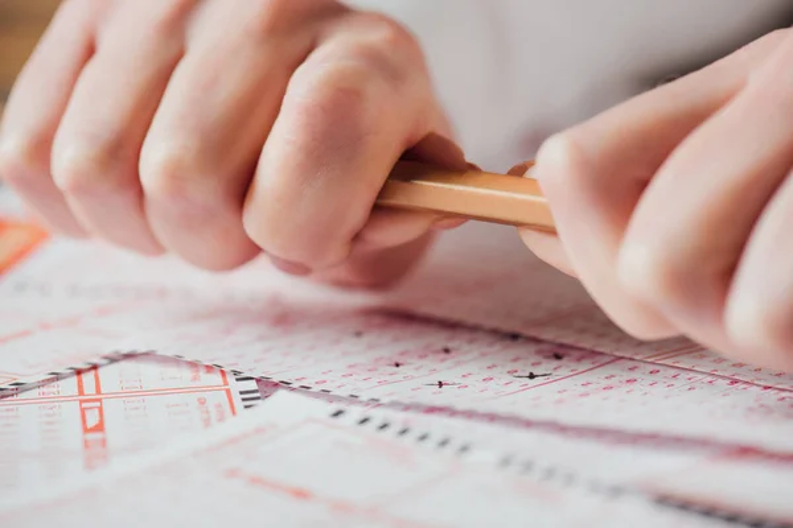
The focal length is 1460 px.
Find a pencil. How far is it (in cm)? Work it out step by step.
Position in the image: (468, 196)
Opposite edges: (386, 182), (549, 209)
Span in pixels = sqrt((549 - 386)**2 + (209 - 182)**2) = 165 px
True span ~ 3.0 cm
Depth = focal length * true span / span in pixels = 1460 * 3.0 / 165 = 26.5 cm
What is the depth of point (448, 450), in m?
0.24
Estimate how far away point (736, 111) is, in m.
0.23
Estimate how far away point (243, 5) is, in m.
0.29
